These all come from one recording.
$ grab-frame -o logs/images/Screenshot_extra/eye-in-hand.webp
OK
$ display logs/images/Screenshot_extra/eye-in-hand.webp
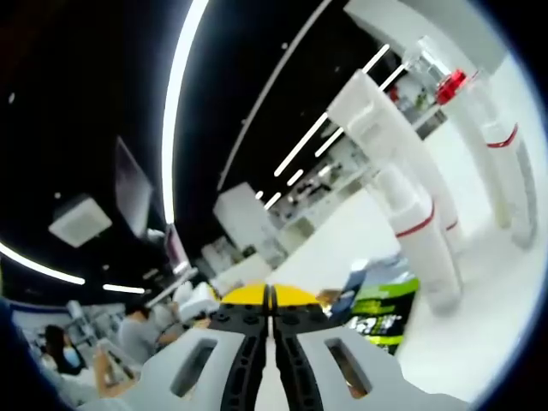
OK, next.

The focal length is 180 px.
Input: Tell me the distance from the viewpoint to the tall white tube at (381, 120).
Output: 0.11 m.
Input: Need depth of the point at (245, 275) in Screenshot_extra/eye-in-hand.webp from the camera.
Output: 1.97 m.
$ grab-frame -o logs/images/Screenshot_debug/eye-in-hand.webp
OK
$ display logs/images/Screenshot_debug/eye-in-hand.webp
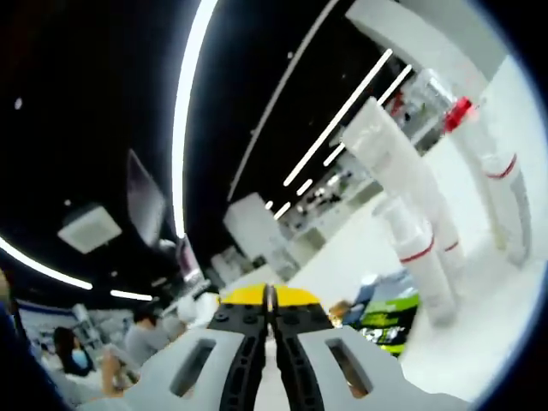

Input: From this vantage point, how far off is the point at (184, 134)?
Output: 1.91 m.
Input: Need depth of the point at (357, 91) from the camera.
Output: 3.26 m.
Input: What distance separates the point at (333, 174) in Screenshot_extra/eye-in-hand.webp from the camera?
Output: 4.40 m.
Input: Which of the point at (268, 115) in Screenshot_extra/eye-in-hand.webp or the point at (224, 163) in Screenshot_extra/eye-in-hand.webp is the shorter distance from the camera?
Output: The point at (268, 115) in Screenshot_extra/eye-in-hand.webp.
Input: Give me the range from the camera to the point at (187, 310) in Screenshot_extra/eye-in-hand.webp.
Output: 0.21 m.
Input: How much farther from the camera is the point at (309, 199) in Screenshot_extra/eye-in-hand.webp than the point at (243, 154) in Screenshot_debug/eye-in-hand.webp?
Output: 1.28 m.
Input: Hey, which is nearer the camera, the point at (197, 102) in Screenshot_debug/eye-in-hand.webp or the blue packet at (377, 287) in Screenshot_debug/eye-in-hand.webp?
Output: The blue packet at (377, 287) in Screenshot_debug/eye-in-hand.webp.
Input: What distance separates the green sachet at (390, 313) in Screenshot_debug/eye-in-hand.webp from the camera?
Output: 0.14 m.
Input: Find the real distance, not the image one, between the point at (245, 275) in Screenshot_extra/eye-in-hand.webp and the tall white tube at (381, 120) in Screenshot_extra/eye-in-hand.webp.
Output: 2.09 m.
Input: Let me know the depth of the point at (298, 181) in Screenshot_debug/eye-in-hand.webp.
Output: 5.03 m.
